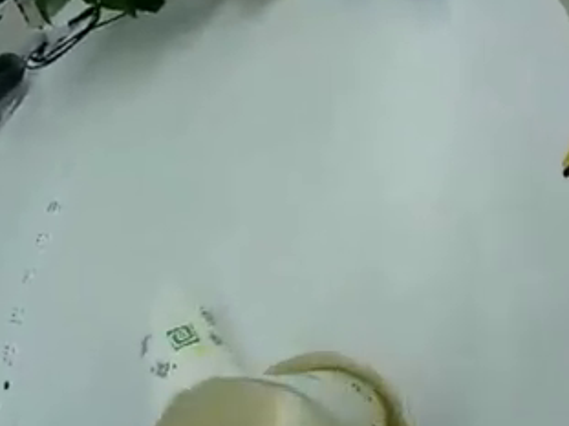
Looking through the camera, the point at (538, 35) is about 382 mm away.
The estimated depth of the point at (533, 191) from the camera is 272 mm.
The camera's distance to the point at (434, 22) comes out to 422 mm.
